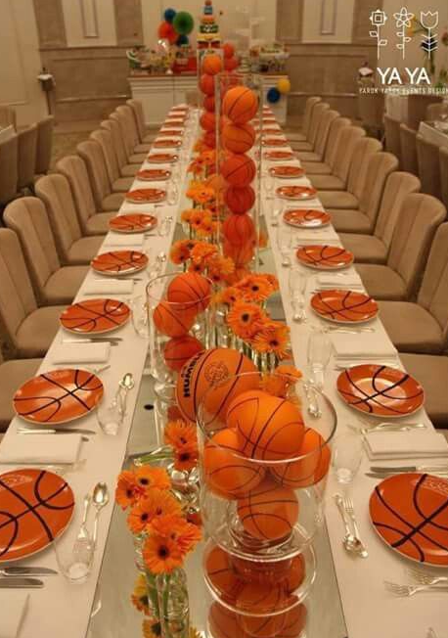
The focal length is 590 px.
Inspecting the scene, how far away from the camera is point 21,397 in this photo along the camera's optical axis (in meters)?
1.60

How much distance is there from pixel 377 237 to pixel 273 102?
5.65 meters

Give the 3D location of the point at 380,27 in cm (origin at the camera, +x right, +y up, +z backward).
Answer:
(229, 424, -868)

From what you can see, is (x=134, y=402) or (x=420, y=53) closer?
(x=134, y=402)

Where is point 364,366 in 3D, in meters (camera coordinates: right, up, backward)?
(0.41, -0.14, -1.72)

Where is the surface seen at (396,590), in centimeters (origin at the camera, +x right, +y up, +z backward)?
(32, -50, -108)

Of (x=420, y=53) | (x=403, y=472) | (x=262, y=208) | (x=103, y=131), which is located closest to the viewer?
(x=403, y=472)

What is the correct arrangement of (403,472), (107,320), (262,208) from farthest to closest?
(262,208) > (107,320) > (403,472)

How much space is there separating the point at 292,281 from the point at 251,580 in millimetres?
1337

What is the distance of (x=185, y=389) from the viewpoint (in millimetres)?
1194

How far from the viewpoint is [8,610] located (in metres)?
1.03

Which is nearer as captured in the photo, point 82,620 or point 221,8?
point 82,620

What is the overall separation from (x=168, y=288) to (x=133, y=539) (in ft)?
2.02

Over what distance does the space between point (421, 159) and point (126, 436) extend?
425 cm

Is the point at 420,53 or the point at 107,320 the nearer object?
the point at 107,320

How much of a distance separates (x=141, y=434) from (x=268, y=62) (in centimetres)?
821

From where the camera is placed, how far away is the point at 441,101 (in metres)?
6.36

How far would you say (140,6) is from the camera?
341 inches

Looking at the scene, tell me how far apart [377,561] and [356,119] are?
9.10 meters

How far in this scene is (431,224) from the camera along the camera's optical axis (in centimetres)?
267

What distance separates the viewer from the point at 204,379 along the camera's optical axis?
1.16 meters

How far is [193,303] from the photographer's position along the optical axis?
1.46 m

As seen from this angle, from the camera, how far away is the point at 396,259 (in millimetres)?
3086
